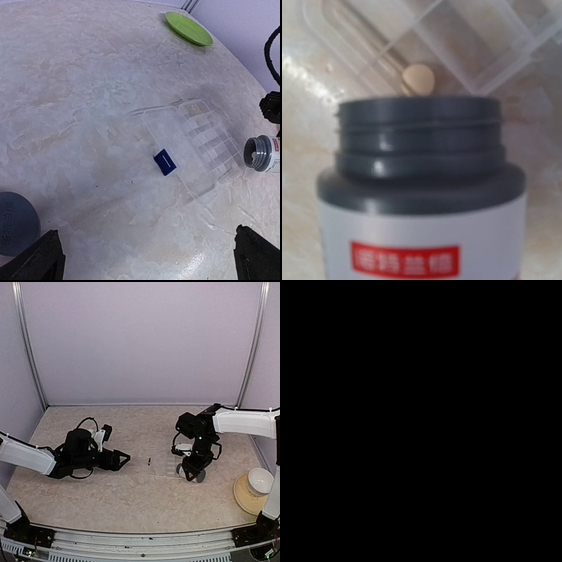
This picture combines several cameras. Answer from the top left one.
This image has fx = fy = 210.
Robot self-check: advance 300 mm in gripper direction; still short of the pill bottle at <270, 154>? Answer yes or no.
No.
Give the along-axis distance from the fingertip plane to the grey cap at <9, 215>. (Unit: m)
0.026
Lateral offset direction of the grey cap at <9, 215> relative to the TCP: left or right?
left
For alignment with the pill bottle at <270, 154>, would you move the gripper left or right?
right
